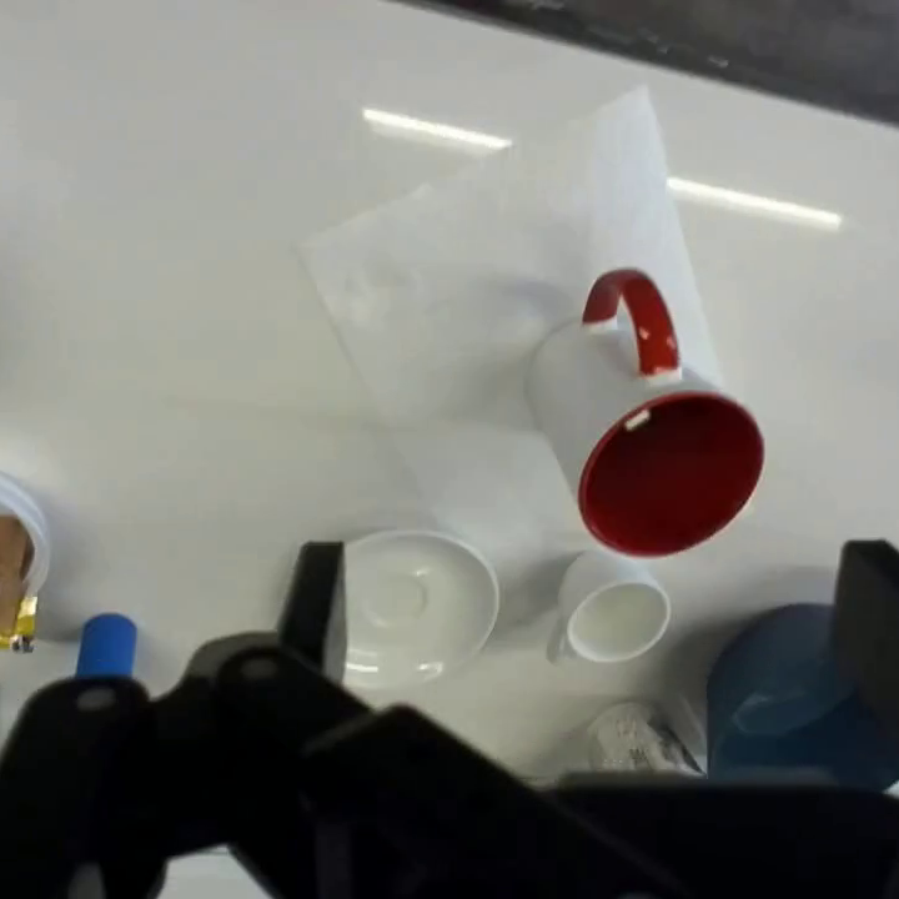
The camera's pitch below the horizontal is 58 deg.
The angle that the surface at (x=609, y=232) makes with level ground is 0 deg.
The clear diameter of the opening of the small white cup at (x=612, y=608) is 2 in.
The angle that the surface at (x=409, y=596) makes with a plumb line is 89 deg.
